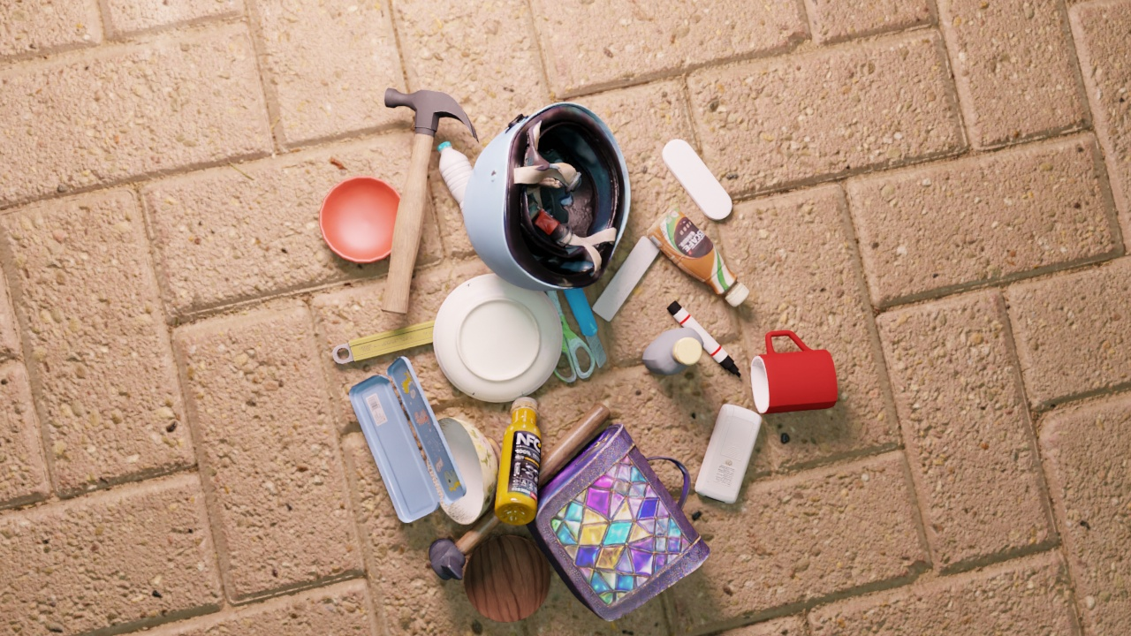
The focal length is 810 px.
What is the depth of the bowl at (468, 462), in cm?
110.6
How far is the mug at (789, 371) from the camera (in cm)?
114.5
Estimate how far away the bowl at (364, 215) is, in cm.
113.8
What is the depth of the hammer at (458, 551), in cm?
111.3
